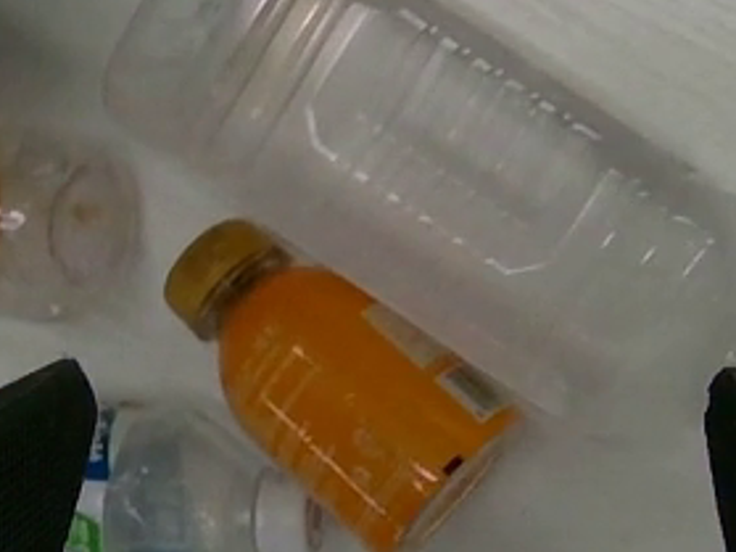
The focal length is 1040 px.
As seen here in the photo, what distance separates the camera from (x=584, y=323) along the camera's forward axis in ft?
0.961

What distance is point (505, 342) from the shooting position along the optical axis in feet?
0.978

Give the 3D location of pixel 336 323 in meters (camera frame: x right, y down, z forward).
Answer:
(-0.009, 0.015, 0.319)

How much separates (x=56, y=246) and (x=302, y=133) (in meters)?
0.101

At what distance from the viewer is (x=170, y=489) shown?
341mm

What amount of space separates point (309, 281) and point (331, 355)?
0.098 ft

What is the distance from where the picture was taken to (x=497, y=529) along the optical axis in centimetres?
37.1

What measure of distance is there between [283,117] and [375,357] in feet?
0.272

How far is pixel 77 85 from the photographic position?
0.376m

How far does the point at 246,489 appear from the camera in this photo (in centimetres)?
34.8

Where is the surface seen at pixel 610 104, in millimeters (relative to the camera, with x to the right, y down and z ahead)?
(81, -57, 338)

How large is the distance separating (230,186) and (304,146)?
5.3cm

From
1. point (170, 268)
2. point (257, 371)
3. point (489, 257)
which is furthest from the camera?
point (170, 268)

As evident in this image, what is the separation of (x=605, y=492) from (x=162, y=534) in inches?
5.99

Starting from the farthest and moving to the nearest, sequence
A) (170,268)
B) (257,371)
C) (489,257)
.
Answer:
1. (170,268)
2. (257,371)
3. (489,257)

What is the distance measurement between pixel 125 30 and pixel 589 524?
239mm

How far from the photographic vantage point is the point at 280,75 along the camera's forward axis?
0.339 meters

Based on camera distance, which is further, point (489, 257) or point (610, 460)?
point (610, 460)

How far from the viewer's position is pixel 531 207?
0.288 m

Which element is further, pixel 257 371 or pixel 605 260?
pixel 257 371

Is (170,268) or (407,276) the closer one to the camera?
(407,276)

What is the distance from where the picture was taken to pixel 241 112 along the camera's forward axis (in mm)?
347

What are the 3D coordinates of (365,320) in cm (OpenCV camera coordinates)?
(0.0, 1.4, 32.1)
